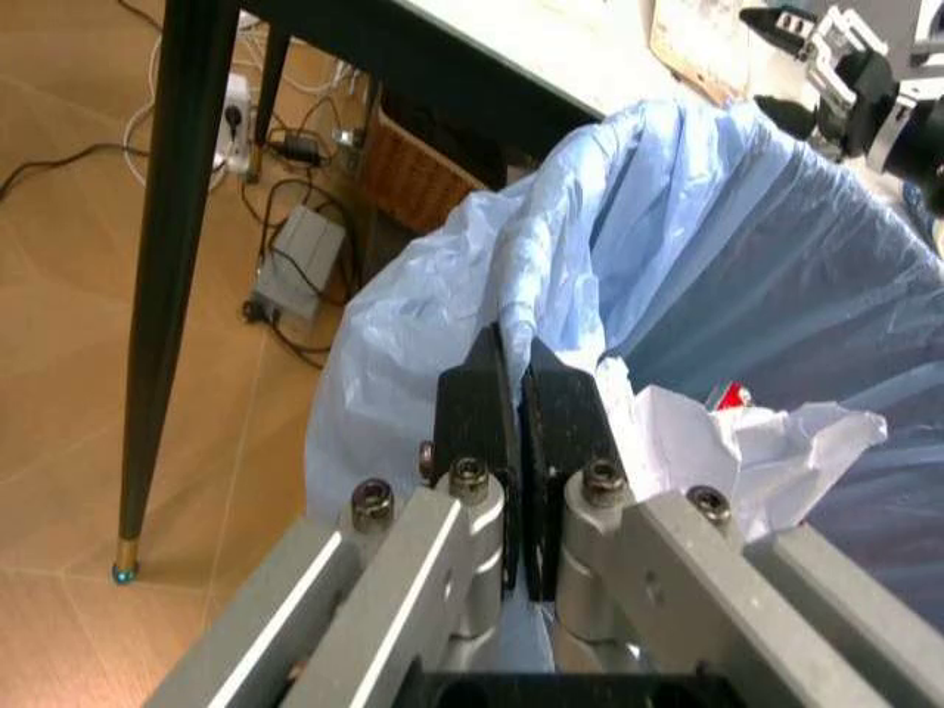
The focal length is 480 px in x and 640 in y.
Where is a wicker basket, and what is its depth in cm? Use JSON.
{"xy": [410, 180], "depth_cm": 110.5}
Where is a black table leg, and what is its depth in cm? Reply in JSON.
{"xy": [174, 165], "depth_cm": 38.4}
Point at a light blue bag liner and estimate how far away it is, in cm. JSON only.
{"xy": [683, 242], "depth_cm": 21.4}
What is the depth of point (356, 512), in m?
0.089
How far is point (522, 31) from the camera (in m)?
0.311
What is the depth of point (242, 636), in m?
0.067
